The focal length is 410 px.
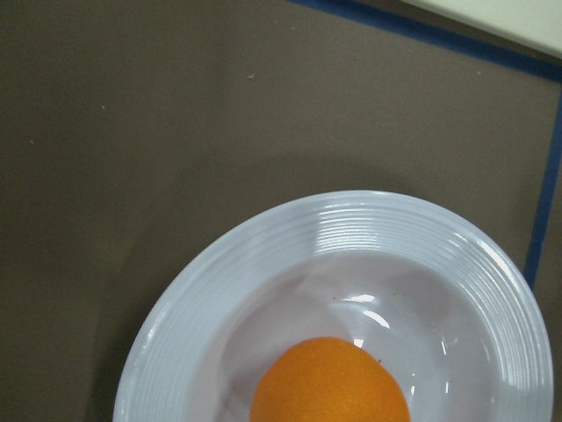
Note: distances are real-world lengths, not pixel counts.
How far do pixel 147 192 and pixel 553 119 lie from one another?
0.243 metres

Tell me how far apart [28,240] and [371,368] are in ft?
0.550

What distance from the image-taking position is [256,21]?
8.21 inches

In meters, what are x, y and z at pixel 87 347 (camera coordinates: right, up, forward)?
(-0.097, -0.068, 0.204)

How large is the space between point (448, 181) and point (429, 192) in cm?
1.3

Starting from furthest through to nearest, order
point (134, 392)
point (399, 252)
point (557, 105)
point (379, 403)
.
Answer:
1. point (557, 105)
2. point (399, 252)
3. point (134, 392)
4. point (379, 403)

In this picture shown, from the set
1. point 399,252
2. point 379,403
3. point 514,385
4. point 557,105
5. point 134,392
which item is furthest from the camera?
point 557,105

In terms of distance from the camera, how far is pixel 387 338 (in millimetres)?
226

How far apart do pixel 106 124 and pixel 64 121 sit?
0.063ft

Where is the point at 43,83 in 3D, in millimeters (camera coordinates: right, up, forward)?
(-112, 61, 192)

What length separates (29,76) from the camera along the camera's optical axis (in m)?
0.190

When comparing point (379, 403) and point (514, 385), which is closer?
point (379, 403)

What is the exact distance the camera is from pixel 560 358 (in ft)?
0.862

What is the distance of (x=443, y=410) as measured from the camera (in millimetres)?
233

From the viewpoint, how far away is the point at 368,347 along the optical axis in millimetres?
225

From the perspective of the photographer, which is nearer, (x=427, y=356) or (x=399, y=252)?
(x=399, y=252)

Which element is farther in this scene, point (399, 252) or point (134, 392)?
point (399, 252)

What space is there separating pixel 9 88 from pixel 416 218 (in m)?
0.202

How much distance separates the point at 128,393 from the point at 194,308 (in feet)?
0.153

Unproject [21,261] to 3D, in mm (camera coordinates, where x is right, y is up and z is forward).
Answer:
(-125, -23, 196)

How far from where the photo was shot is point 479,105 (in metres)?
0.238

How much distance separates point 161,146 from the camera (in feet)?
0.671

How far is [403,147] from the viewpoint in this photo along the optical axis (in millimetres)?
230
